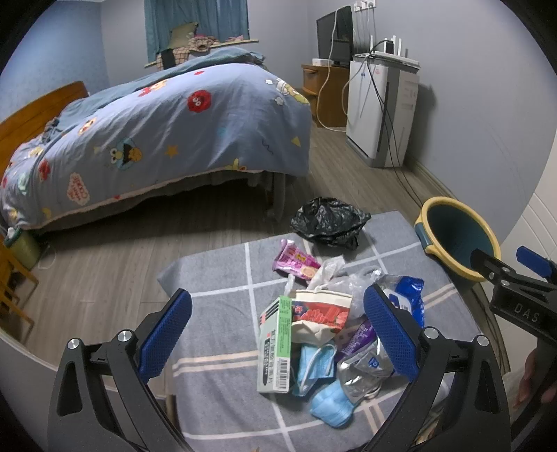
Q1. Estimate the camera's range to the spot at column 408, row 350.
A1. 61 millimeters

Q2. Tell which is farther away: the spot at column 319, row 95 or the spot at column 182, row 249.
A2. the spot at column 319, row 95

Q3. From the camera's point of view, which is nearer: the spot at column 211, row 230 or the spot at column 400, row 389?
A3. the spot at column 400, row 389

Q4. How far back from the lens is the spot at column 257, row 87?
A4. 553 millimeters

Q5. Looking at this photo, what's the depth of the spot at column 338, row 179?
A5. 993 millimeters

